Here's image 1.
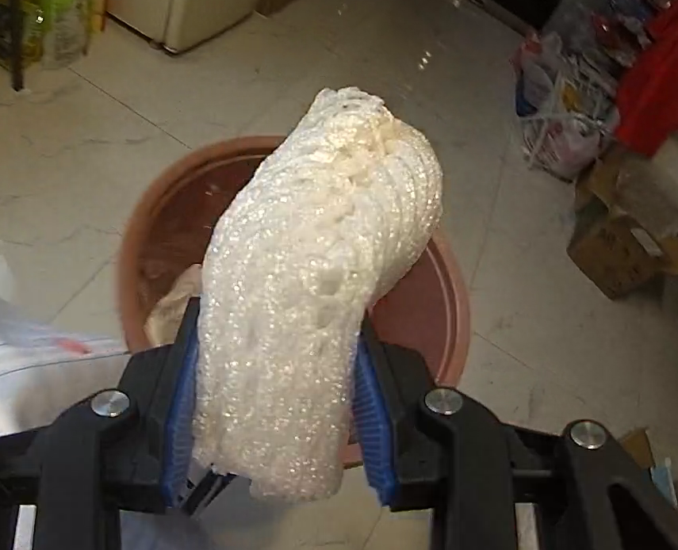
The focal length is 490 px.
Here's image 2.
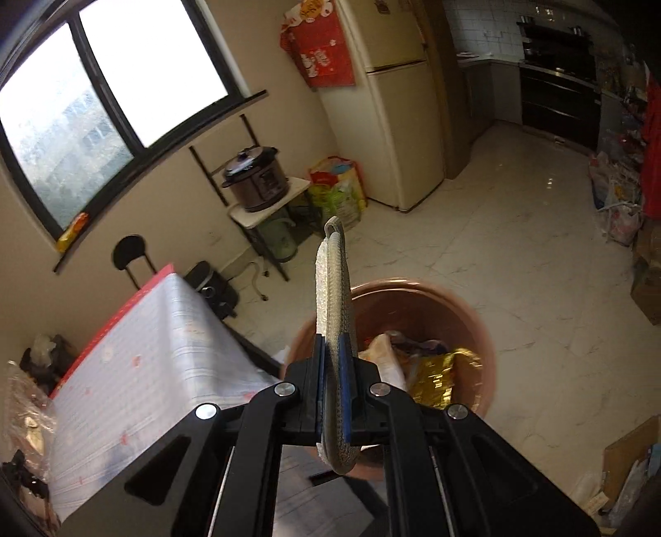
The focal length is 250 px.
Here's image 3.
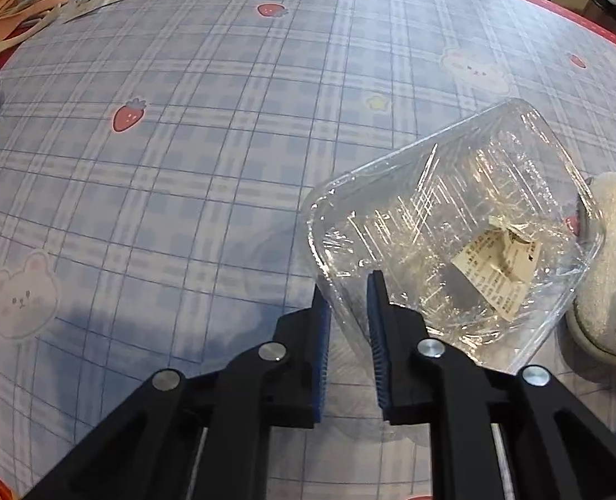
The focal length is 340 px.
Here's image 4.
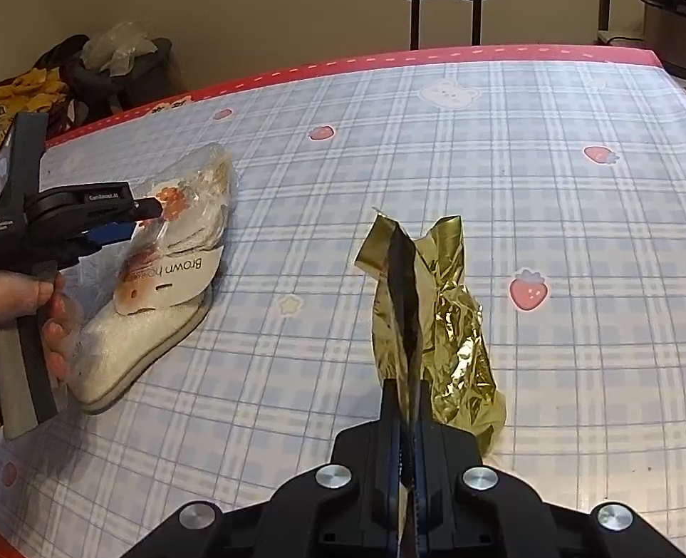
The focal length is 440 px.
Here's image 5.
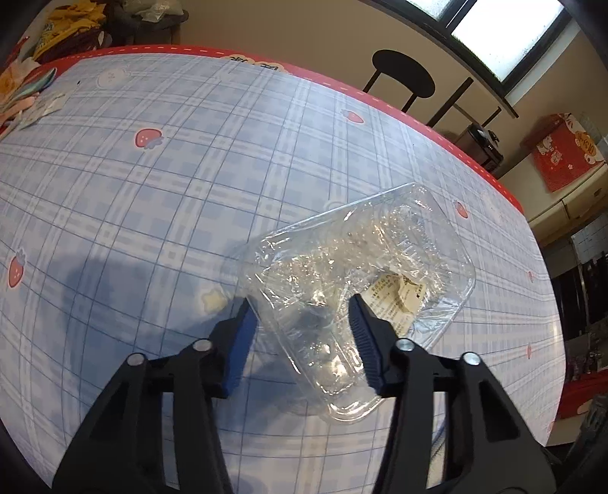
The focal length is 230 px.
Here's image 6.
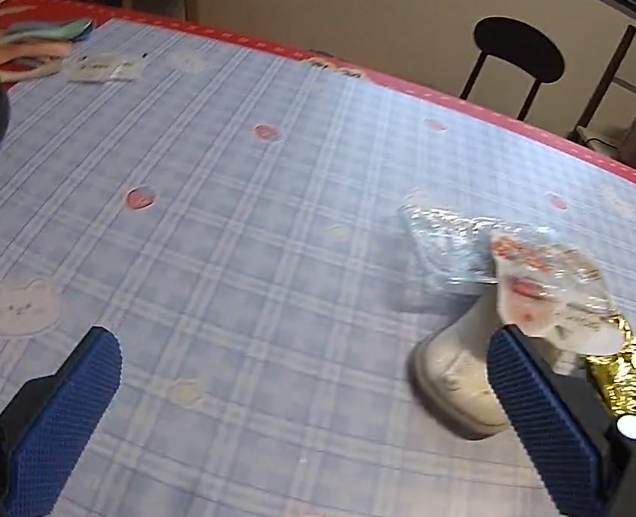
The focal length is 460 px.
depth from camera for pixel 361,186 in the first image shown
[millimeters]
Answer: Roughly 124 millimeters.
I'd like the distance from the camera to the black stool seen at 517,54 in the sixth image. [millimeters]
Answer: The depth is 971 millimeters.
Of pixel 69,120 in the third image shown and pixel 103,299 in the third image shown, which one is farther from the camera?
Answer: I think pixel 69,120 in the third image shown.
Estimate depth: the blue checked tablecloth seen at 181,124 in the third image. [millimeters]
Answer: I'd estimate 199 millimeters.
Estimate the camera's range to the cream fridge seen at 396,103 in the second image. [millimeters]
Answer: Approximately 1002 millimeters.
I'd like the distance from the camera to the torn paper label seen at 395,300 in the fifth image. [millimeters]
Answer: 151 millimeters or so.
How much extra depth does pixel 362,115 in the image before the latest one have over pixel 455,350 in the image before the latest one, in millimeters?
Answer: by 100 millimeters
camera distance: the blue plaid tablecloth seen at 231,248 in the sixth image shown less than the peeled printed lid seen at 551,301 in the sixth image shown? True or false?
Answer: false
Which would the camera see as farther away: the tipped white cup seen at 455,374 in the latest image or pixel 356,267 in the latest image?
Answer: Farther: pixel 356,267 in the latest image
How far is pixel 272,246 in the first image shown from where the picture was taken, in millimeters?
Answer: Looks like 102 millimeters.
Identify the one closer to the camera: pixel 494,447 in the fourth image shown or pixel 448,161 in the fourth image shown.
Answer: Pixel 494,447 in the fourth image shown, I think.
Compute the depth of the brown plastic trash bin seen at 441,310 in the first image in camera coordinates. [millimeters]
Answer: It's 391 millimeters away.
